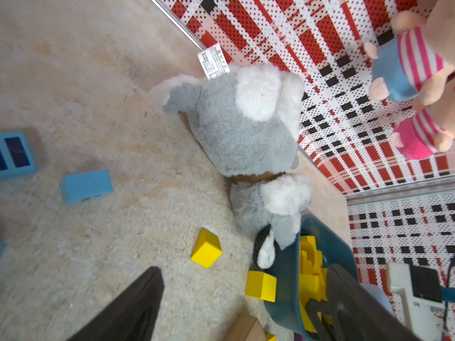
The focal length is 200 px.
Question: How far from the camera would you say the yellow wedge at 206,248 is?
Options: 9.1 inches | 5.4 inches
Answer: 9.1 inches

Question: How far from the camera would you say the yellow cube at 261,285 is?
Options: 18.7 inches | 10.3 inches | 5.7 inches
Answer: 10.3 inches

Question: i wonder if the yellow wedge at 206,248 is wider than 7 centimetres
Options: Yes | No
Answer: No

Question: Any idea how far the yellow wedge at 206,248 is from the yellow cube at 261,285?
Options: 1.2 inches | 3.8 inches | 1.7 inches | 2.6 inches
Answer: 3.8 inches

